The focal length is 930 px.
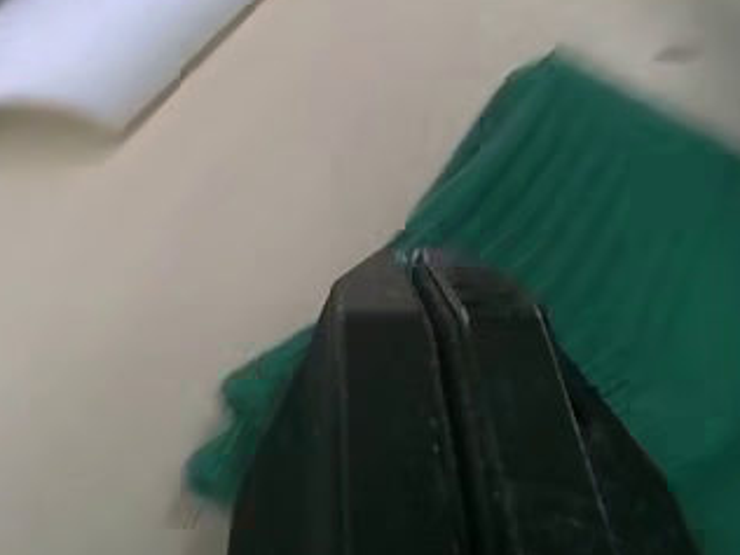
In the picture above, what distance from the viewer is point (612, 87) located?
142 millimetres

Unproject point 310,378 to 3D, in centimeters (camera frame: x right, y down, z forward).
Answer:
(-0.5, 0.8, 7.4)

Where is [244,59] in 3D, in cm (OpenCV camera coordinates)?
(-2.3, -4.0, 16.6)

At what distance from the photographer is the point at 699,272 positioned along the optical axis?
4.98 inches

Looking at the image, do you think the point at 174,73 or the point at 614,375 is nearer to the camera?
the point at 614,375

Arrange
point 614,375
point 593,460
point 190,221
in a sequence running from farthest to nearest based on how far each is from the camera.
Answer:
point 190,221
point 614,375
point 593,460

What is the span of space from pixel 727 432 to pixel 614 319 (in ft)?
0.061

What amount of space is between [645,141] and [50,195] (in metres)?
0.093

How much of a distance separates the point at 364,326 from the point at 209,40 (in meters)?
0.108

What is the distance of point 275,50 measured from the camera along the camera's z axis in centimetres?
16.8

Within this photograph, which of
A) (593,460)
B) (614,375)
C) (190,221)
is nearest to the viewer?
(593,460)

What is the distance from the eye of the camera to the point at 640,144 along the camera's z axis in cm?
13.7

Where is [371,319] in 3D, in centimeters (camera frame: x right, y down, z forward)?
(0.0, 0.3, 7.5)

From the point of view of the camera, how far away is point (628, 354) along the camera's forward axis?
0.390 feet

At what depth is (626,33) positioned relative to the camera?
0.173 meters

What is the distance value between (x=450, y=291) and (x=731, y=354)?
0.057 meters

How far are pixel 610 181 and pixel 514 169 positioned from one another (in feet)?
0.045

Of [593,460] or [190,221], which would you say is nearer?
[593,460]

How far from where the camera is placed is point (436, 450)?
0.064 metres

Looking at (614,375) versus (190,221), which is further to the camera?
(190,221)

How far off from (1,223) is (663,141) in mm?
102

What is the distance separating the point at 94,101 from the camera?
145 mm

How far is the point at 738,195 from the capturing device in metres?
0.132
